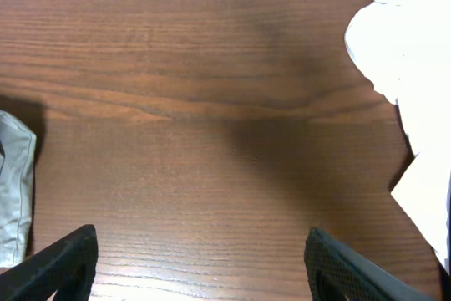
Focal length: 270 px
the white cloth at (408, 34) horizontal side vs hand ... right
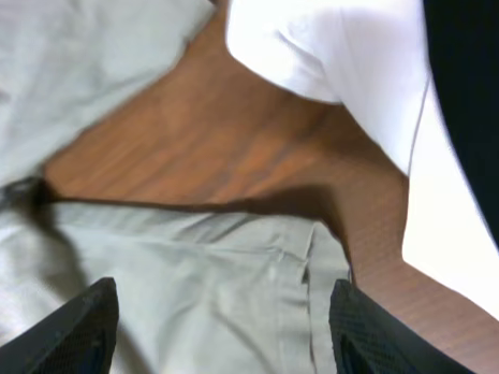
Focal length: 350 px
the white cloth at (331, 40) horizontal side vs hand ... right
